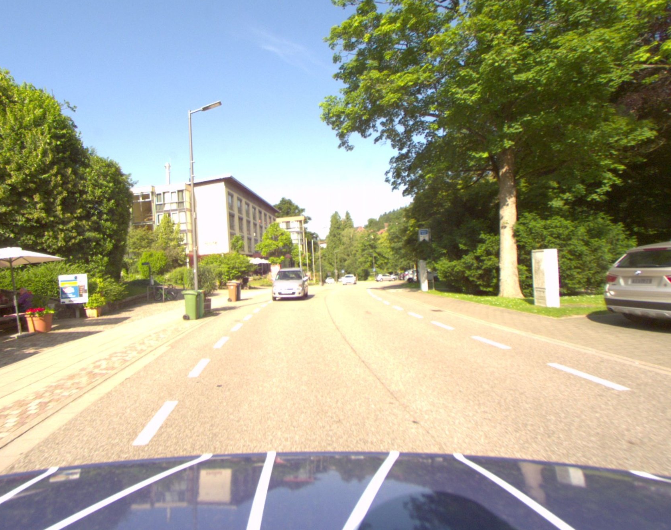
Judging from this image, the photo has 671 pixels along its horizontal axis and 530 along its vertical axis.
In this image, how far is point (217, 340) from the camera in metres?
8.17

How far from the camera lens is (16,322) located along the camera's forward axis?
8848 millimetres

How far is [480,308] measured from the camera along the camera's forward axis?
13304mm

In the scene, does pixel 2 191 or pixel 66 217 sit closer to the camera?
pixel 2 191

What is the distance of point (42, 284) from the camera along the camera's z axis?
11775mm

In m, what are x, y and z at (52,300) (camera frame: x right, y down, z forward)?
(-10.60, 1.33, 11.89)

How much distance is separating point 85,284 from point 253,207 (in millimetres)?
52212

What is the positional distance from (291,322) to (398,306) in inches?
216

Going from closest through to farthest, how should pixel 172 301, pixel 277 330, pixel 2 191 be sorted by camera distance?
1. pixel 277 330
2. pixel 2 191
3. pixel 172 301

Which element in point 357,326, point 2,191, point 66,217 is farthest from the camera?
point 66,217

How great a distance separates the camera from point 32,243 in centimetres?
1219

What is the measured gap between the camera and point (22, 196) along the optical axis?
40.6ft

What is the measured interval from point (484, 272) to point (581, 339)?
9968mm

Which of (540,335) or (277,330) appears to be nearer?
(540,335)

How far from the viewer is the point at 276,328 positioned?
32.3 ft

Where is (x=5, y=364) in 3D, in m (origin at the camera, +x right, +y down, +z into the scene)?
(-6.38, 1.93, 5.97)

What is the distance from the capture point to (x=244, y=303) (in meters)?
17.6

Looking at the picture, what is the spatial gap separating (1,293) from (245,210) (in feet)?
156

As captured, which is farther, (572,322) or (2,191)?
(2,191)

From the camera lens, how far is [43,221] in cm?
1212

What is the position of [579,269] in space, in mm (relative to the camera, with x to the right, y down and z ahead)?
(8611, 175, 15034)

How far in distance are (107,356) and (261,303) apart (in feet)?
35.0

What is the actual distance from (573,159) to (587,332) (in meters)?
10.2
